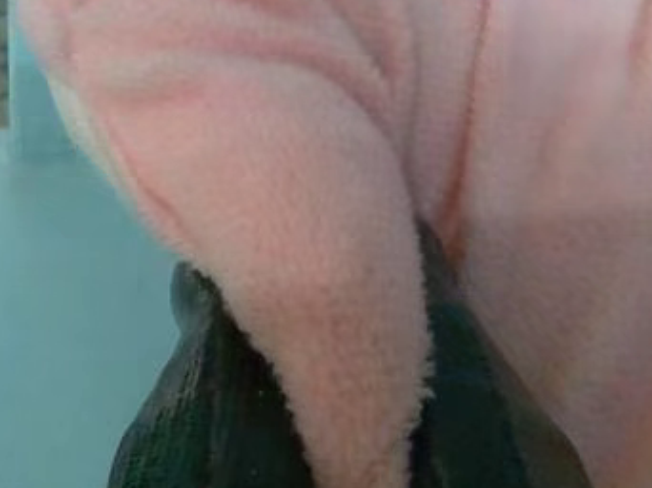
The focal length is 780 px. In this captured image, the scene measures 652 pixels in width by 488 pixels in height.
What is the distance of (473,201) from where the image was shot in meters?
0.09

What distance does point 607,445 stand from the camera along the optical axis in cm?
8.3

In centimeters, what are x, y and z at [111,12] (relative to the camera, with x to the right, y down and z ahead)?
(-2.2, -2.4, 7.8)

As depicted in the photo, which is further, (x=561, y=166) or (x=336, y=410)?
(x=561, y=166)

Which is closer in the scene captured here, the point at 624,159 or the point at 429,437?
the point at 429,437

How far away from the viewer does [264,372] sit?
0.06 meters

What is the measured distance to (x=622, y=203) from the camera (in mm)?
97

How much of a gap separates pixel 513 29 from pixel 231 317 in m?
0.06

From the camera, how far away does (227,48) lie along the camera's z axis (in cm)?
7.2

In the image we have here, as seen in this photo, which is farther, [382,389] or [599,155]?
[599,155]

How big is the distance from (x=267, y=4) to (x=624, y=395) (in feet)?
0.18

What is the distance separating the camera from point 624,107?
0.336 ft

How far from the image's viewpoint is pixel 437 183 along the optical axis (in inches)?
3.69

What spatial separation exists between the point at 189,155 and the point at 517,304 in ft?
0.15

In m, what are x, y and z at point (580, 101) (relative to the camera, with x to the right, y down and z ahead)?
(0.033, -0.018, 0.102)

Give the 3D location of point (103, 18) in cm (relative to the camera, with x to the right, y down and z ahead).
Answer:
(-2.3, -2.3, 7.8)

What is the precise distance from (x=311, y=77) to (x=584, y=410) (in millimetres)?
46

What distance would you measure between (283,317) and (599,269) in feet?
0.16

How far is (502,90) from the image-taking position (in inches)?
3.91

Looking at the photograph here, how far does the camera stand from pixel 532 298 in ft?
0.30
